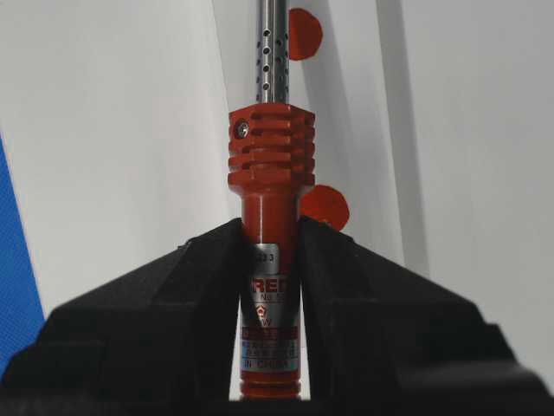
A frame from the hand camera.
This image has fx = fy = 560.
### At what distance from the camera does the soldering iron near [270, 173] appear?
A: 14.7 centimeters
B: 28.8 centimeters
A

### How far back from the lens is the spot at [144, 246]?
A: 10.3 centimeters
B: 21.6 centimeters
B

### the depth at the spot at [495, 30]?
A: 33.3 centimeters
B: 53.5 centimeters
C: 20.8 centimeters
C

### Estimate the camera's range to the spot at [162, 136].
A: 41.4 centimeters
B: 21.0 centimeters
B

### Which is farther out, the spot at [286, 276] or the spot at [415, 246]?
A: the spot at [415, 246]
B: the spot at [286, 276]
A

### distance camera the spot at [45, 100]
A: 20.8 centimeters
B: 35.7 centimeters
A

### Need depth of the spot at [508, 148] from the camera.
A: 33.7 centimeters
B: 21.4 centimeters
C: 8.6 centimeters
D: 13.6 centimeters
B

